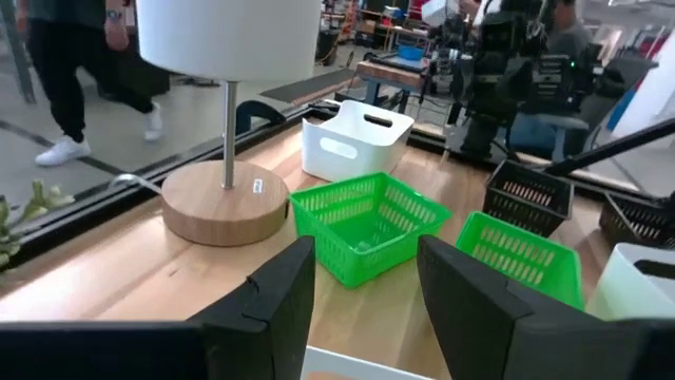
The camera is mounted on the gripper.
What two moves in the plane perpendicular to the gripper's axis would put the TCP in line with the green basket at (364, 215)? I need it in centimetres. Right: 2.1 cm; down: 12.8 cm
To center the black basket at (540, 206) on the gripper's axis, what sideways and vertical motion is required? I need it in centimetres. Right: 26.0 cm; down: 11.9 cm
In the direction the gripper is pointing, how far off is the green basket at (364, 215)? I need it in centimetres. 31.9 cm
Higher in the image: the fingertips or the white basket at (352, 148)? The white basket at (352, 148)
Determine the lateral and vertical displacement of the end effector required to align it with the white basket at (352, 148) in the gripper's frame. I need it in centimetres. Right: 0.6 cm; down: 4.9 cm
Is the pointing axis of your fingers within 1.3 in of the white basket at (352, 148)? Nope
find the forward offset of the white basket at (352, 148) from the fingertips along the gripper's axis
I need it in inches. 14.7 in
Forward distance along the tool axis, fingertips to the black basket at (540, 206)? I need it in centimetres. 33.1 cm
